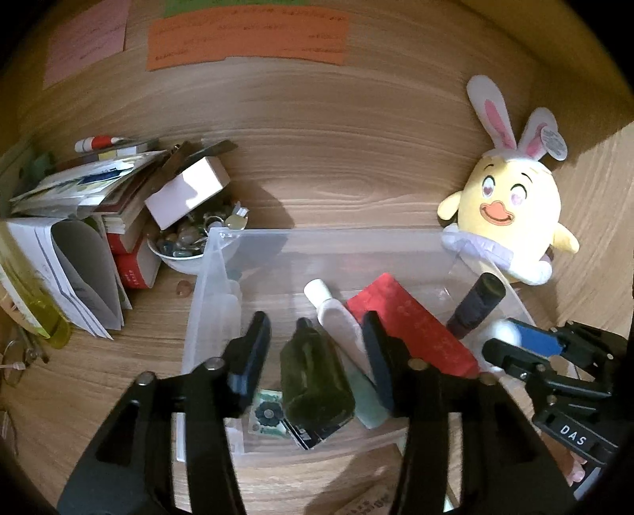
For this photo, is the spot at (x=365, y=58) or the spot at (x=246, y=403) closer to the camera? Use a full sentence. Measured from the camera, the closer of the spot at (x=365, y=58) and the spot at (x=246, y=403) is the spot at (x=246, y=403).
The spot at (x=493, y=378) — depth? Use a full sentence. From the look of it, the spot at (x=493, y=378) is 2.3 inches from the camera.
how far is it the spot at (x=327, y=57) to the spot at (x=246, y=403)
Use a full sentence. The spot at (x=327, y=57) and the spot at (x=246, y=403) are 11.1 inches apart.
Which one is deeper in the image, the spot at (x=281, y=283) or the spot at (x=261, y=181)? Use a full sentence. Seen from the camera, of the spot at (x=261, y=181) and the spot at (x=281, y=283) the further one is the spot at (x=261, y=181).
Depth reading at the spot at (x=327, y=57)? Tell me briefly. The depth of the spot at (x=327, y=57) is 7.4 inches.
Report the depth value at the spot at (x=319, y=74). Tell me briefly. The spot at (x=319, y=74) sits 7.9 inches from the camera.
